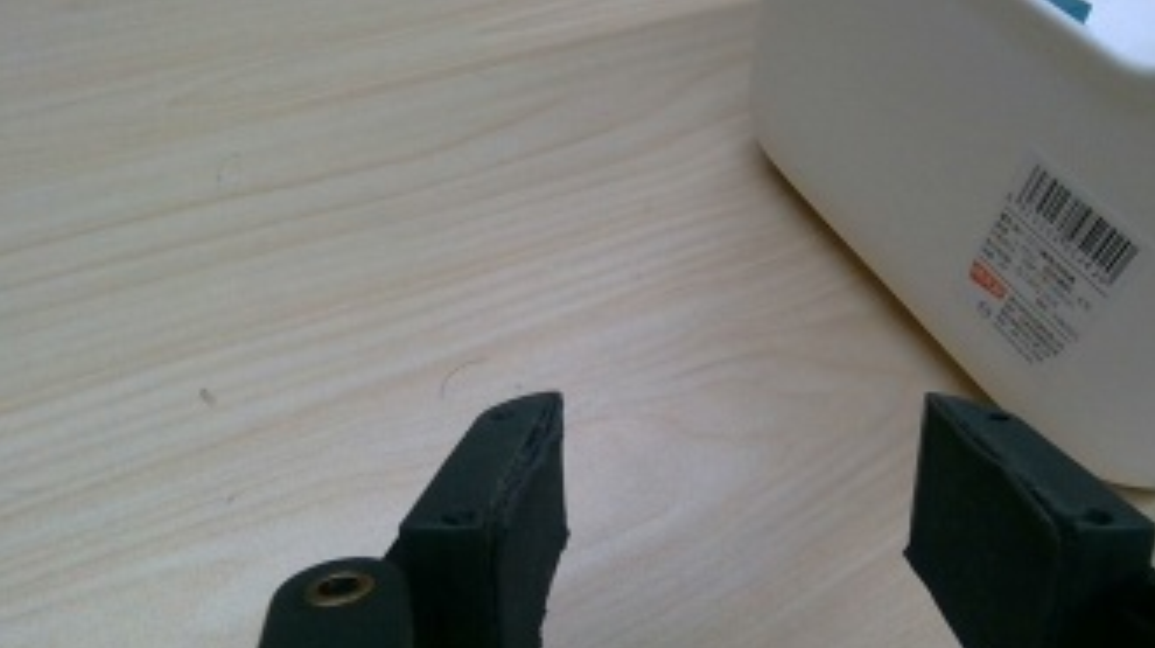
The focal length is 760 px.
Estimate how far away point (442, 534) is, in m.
0.071
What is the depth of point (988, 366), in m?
0.170
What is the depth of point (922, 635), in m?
0.153
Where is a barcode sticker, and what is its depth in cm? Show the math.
Pixel: (1062, 253)
Edges: (994, 225), (1100, 311)
Size in pixels = √((1100 - 994)² + (311 - 225)²) = 136 px
Physical size ≈ 2.6 cm
Distance from the camera = focal length · physical size / size in pixels = 760 · 2.6 / 136 = 14.5 cm
